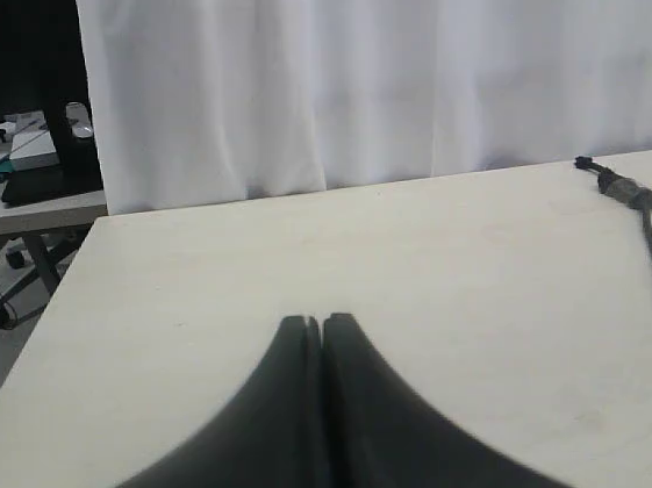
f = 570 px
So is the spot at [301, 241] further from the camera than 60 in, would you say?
no
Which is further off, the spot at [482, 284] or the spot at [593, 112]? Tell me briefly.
That would be the spot at [593, 112].
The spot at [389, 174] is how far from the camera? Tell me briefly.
Estimated at 28 in.
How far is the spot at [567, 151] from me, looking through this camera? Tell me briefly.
29 in.
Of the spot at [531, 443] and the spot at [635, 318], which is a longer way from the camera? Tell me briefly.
That would be the spot at [635, 318].
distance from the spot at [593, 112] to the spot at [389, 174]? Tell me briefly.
Just about 10 in.
